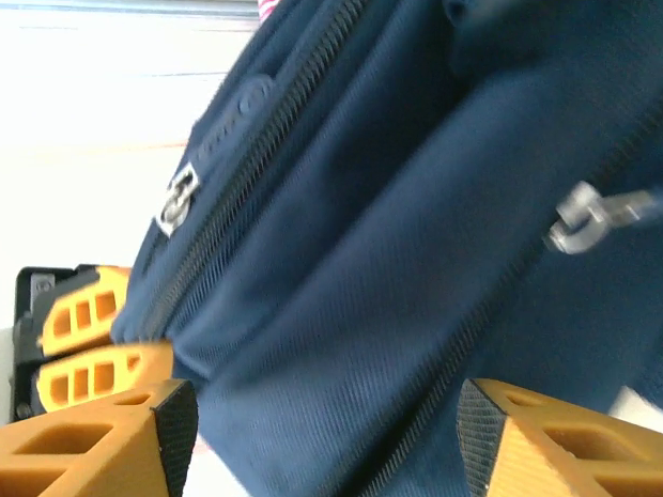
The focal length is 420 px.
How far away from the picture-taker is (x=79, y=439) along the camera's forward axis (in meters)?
0.072

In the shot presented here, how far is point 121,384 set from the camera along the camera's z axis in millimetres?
137

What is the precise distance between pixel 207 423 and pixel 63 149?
67.6cm

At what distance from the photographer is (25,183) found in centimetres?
62.0

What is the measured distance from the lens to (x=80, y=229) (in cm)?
65.1

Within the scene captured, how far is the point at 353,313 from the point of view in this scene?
10.0 centimetres

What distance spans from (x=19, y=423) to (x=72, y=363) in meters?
0.089

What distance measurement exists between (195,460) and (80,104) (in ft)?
2.021

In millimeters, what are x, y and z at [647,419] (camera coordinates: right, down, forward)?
(162, 88, 217)

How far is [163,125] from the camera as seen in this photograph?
27.11 inches

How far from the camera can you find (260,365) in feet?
0.346

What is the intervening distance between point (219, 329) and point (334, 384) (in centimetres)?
3.3

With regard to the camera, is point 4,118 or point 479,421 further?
point 4,118

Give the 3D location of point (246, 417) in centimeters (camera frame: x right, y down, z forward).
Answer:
(-2.2, 4.4, 10.8)

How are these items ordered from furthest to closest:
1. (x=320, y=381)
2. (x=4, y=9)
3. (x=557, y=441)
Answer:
(x=4, y=9), (x=320, y=381), (x=557, y=441)

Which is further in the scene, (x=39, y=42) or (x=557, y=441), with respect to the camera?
(x=39, y=42)

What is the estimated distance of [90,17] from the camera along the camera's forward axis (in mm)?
638

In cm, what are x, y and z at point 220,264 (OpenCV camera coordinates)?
(-2.8, 0.4, 10.7)

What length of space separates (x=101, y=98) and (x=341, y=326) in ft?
2.326

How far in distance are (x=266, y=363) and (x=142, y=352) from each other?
5.3 cm

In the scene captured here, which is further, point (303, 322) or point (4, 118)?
point (4, 118)

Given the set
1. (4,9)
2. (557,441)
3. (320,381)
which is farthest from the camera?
(4,9)

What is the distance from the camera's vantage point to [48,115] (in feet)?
2.055
